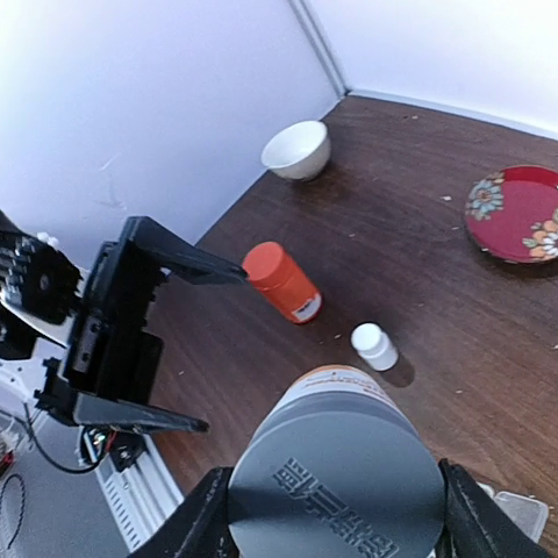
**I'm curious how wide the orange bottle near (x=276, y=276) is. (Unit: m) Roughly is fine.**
0.05 m

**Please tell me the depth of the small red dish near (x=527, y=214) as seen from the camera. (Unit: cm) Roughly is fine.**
44 cm

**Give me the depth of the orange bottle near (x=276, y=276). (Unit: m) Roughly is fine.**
0.42 m

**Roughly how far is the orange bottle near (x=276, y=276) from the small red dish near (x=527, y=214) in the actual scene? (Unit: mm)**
311 mm

